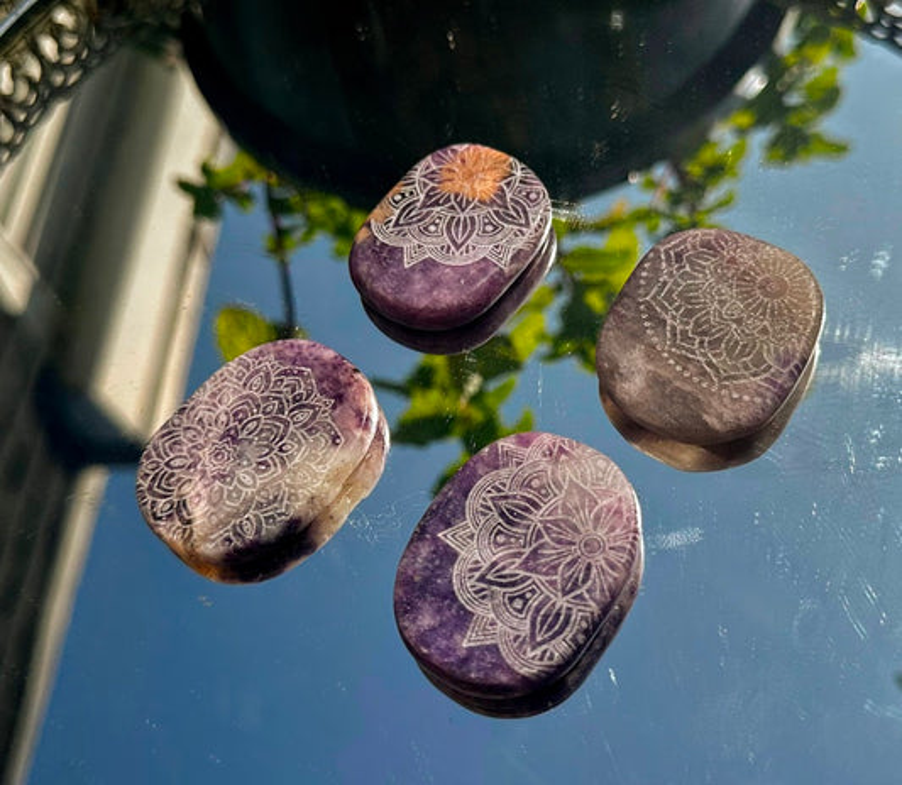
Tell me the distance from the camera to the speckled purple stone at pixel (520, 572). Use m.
0.261 m
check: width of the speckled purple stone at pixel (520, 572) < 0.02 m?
no
